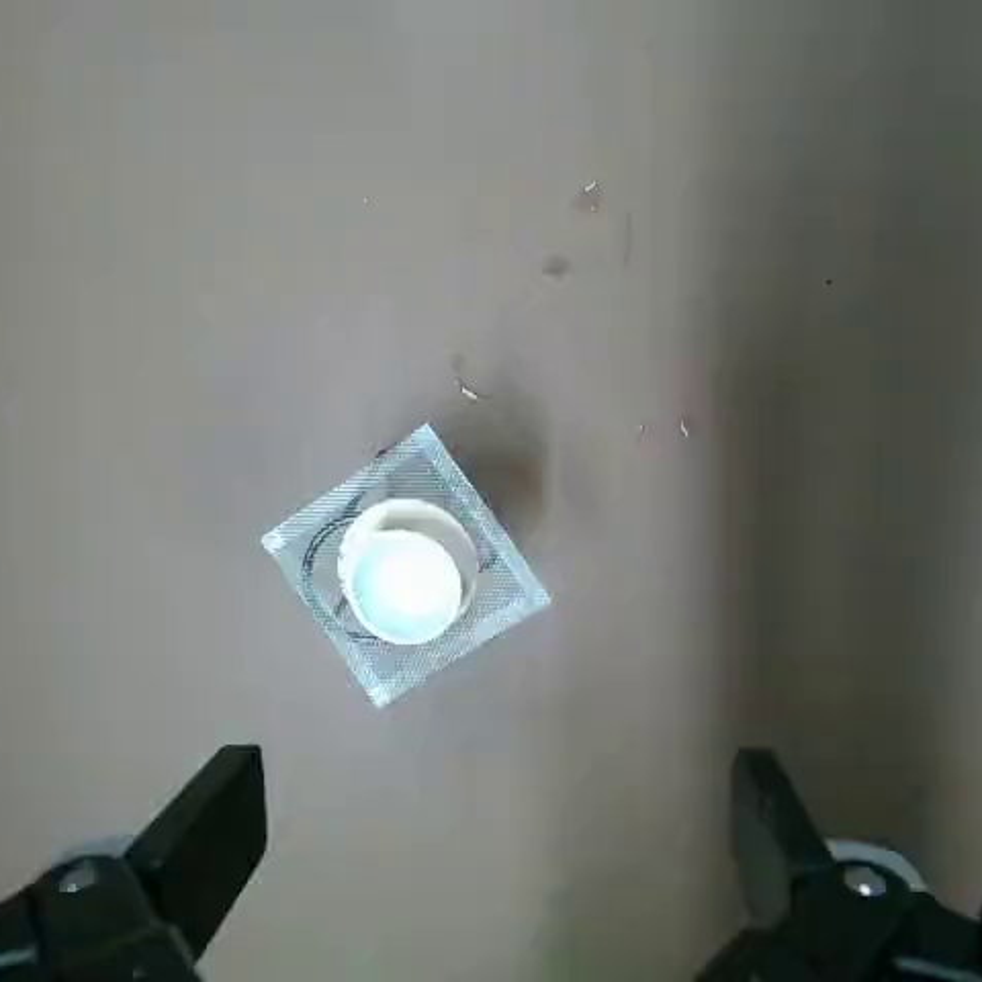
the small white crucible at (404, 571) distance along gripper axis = 29 cm
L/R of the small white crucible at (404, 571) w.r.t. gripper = Left
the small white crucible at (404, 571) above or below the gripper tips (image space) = Above
